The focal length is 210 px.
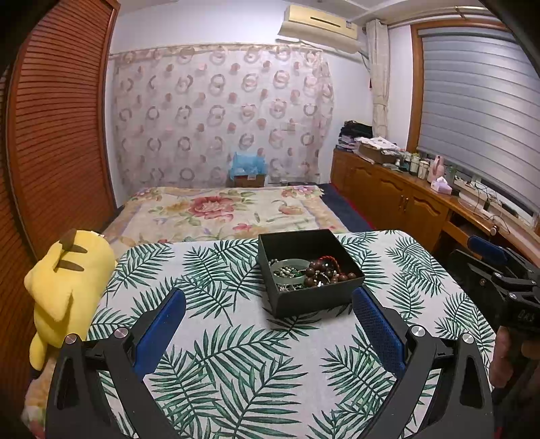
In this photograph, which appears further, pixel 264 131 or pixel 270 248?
pixel 264 131

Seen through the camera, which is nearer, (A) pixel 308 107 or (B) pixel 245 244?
(B) pixel 245 244

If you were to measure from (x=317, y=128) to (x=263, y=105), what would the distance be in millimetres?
624

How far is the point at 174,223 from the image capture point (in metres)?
0.989

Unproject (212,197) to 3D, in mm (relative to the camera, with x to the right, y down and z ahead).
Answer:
(-367, -205, 1283)

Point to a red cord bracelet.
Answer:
(329, 258)

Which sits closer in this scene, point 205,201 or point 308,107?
point 205,201

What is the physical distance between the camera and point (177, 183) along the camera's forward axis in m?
1.983

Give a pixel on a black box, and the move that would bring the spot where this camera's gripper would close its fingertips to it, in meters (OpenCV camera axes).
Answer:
(316,299), offset (0.061, 0.055, 0.124)

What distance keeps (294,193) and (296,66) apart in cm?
143.4

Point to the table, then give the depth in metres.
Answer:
[236, 354], 0.213 metres

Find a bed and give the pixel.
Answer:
[223, 213]

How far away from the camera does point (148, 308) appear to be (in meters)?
0.252

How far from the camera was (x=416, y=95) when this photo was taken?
127.4 cm

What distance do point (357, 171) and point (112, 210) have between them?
2.066 metres

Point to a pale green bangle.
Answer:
(293, 264)

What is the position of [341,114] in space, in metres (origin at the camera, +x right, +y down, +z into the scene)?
(0.806, -1.295, 1.988)

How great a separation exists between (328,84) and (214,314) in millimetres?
2366

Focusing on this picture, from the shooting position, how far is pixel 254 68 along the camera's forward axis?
5.184 feet

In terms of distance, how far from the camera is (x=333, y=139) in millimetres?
2134

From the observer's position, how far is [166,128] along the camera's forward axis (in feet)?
5.508

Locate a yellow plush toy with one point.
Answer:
[64,286]

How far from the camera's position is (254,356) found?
0.214m
